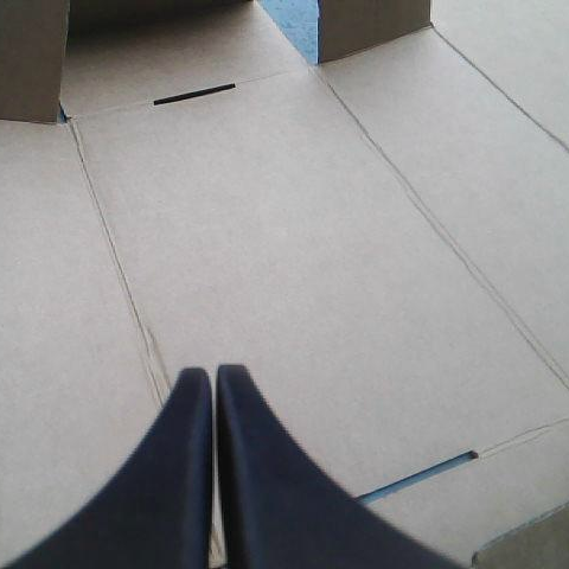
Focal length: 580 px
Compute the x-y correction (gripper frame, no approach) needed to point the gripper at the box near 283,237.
4.4 cm to the right, then 3.6 cm down

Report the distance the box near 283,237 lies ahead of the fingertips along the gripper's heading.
21.2 cm

